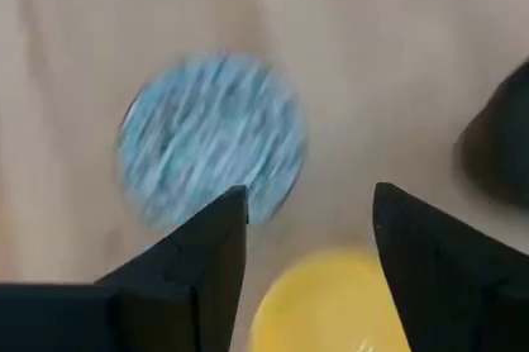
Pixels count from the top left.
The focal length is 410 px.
(1) The gripper needs to line up with the small round yellow bowl at (325,315); what side-to-side move does that take? Roughly is fine. Don't use digits.
Solution: right three centimetres
(2) In the approach direction, what's the distance between the fingertips and the small round yellow bowl at (325,315)? Roughly is fine. Don't use digits.
Solution: twelve centimetres
